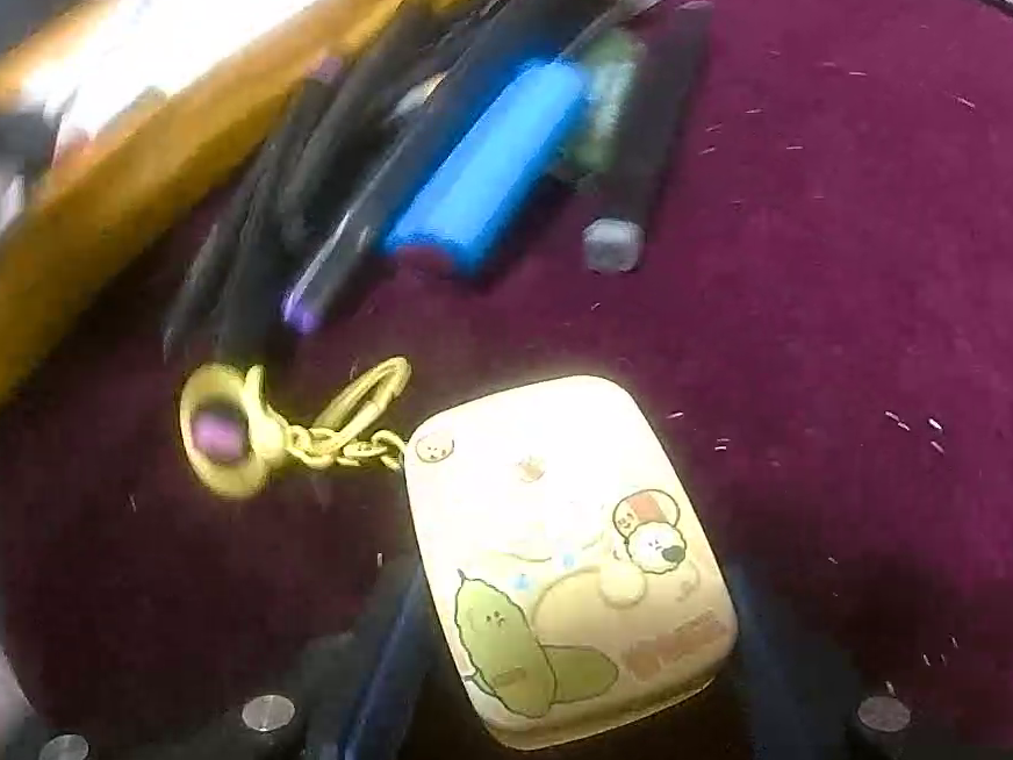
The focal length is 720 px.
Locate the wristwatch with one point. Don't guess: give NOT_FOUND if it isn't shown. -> NOT_FOUND
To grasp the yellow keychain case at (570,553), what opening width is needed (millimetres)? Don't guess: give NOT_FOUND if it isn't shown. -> ~42 millimeters
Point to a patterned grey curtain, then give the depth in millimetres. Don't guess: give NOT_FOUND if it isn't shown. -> NOT_FOUND
